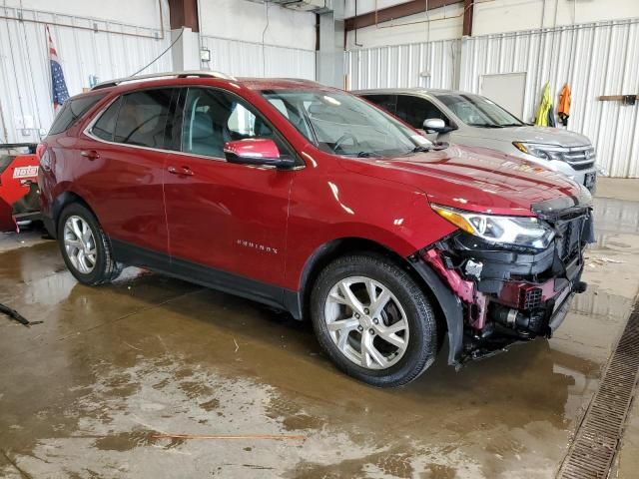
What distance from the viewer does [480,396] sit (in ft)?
8.78

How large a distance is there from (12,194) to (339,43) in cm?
1138

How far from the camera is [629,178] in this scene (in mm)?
10969

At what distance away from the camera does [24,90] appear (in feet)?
30.5

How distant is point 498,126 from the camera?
6969 mm

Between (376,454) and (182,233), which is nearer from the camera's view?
(376,454)

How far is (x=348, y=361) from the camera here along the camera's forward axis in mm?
2791

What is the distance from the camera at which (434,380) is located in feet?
9.24

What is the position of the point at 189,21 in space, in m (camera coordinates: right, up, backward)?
(-2.81, 4.70, -11.12)

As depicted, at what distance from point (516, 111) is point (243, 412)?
11.5 metres

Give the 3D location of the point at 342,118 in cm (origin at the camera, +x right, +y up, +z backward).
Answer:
(15, 77, -327)

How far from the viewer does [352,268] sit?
2.61m

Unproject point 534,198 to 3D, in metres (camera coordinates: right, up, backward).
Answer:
(1.00, 0.19, -2.41)

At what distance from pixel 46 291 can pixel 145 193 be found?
1483 millimetres

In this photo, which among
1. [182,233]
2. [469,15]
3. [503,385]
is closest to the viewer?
[503,385]

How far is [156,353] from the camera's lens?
314 cm

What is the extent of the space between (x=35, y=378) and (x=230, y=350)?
3.52ft

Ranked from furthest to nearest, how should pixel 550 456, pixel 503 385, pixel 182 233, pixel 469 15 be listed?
pixel 469 15, pixel 182 233, pixel 503 385, pixel 550 456

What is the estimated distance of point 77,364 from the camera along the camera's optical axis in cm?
301

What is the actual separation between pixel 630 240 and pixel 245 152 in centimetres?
495

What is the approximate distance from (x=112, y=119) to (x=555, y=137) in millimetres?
5130

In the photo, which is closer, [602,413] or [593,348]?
[602,413]

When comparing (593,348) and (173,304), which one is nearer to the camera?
(593,348)
